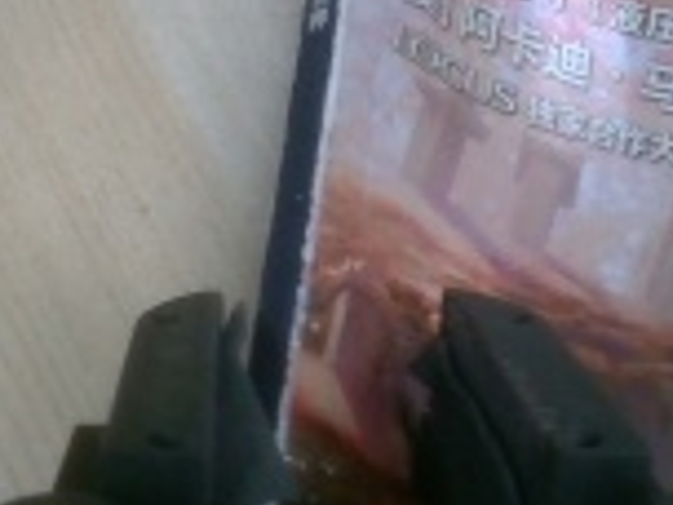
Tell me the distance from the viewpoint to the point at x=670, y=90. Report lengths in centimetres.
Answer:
12.3 cm from the camera.
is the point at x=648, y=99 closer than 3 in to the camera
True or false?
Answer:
false
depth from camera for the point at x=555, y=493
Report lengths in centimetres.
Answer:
It's 7.5 cm away.
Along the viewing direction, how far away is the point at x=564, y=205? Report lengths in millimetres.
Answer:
Maybe 118 mm.
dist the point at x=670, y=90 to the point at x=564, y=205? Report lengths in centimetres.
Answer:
About 2.0 cm apart.
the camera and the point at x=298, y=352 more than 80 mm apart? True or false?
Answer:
true
